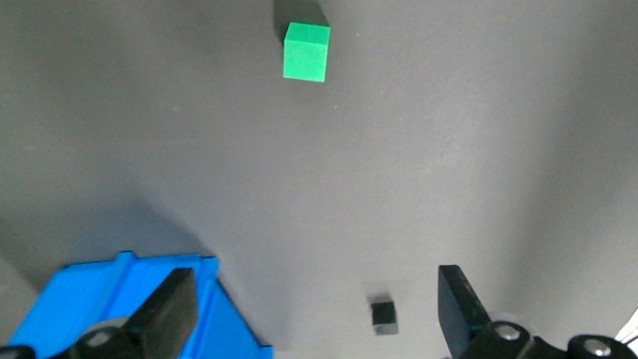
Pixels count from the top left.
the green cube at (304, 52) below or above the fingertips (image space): above
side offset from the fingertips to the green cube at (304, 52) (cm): left: 2.3
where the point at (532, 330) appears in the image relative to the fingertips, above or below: below
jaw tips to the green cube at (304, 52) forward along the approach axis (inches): 7.2
